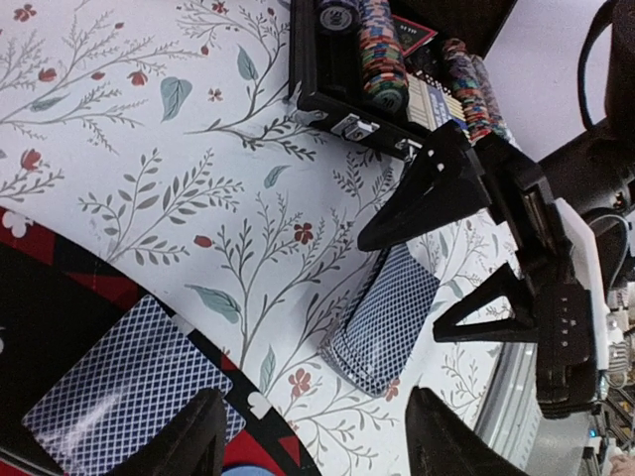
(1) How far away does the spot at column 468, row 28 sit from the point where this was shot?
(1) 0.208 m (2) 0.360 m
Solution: 2
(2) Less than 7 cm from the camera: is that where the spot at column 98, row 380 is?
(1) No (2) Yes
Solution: 1
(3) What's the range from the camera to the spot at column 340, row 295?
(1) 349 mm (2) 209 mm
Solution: 2
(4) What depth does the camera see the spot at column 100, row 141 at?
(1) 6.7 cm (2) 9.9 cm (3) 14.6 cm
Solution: 3
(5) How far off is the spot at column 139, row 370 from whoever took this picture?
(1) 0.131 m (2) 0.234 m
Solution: 1
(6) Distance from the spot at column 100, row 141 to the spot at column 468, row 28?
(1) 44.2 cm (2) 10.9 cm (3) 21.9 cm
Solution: 1
